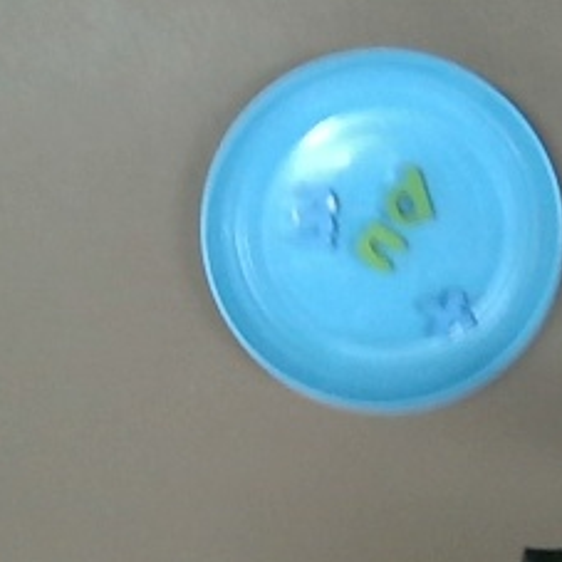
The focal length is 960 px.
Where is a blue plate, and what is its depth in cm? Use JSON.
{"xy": [380, 204], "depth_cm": 54.5}
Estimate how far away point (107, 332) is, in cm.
57.9
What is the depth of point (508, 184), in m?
0.531
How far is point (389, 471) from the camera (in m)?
0.570
